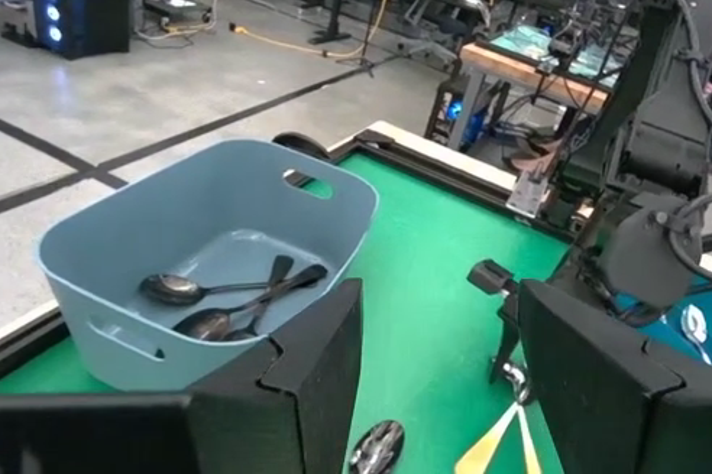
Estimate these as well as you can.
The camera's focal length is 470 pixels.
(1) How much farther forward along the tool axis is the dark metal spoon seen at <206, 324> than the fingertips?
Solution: That'd be 10.1 in.
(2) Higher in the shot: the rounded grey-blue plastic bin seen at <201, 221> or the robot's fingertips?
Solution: In the shot, the rounded grey-blue plastic bin seen at <201, 221> appears higher than the robot's fingertips.
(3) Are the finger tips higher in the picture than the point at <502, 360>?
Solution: Yes.
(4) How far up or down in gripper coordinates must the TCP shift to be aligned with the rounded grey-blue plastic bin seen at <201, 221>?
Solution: It's 4.6 in down in the gripper's frame.
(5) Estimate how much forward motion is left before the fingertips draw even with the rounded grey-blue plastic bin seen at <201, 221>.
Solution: Approximately 14.5 in.
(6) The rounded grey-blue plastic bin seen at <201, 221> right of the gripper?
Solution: No
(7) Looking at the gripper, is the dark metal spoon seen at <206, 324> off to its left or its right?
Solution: Should be left.
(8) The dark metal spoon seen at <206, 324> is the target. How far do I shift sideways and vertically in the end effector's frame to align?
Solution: You'd move 7.1 in left and 6.8 in down.
